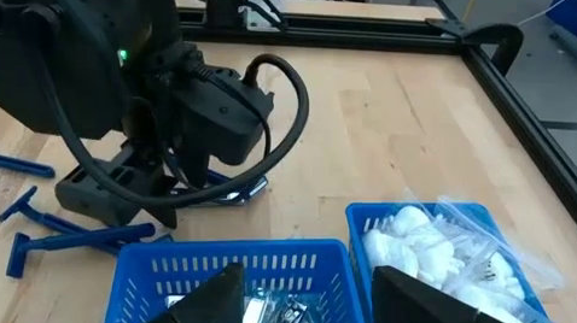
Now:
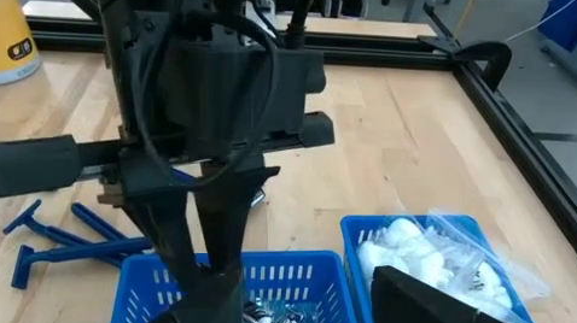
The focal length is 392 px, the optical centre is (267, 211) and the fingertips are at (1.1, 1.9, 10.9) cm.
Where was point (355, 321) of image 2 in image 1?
[361, 312]
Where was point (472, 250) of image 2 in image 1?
[484, 239]
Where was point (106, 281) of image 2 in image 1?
[103, 269]
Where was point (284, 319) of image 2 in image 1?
[286, 310]
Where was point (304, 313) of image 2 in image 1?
[308, 304]
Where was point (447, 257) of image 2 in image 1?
[457, 246]
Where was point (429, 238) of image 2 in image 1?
[438, 226]
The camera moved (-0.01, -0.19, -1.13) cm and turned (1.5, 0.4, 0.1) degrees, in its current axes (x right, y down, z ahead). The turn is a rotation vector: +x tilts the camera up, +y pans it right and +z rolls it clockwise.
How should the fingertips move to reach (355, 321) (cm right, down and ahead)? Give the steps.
Same point in image 1: (361, 312)
Lens distortion: small
Without the rotation = (361, 312) rotated by (-1.5, -0.4, -0.1) degrees = (359, 323)
Disparity in x = 359 - 355 = 4 px, too small to triangulate
Depth by eye ≈ 24.5 cm
Right of the camera = (x - centre x) * depth / focal length = (355 - 267) * 24.5 / 392 = 5.5 cm
Down from the camera = (y - centre y) * depth / focal length = (321 - 211) * 24.5 / 392 = 6.9 cm
Offset = (right, down, depth) - fingertips = (5.5, 6.9, 24.5) - (1.1, 1.9, 10.9) = (4.4, 5.0, 13.6) cm
Between the fingers? no
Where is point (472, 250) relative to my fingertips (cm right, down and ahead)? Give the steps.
Same point in image 1: (484, 239)
Lens distortion: small
Without the rotation = (484, 239) rotated by (-1.5, -0.4, -0.1) degrees = (481, 249)
Disparity in x = 481 - 472 = 9 px, too small to triangulate
Depth by eye ≈ 27.9 cm
Right of the camera ≈ 14.8 cm
Down from the camera ≈ 2.8 cm
Offset = (right, down, depth) - fingertips = (14.8, 2.8, 27.9) - (1.1, 1.9, 10.9) = (13.7, 0.9, 17.0) cm
Between the fingers? no
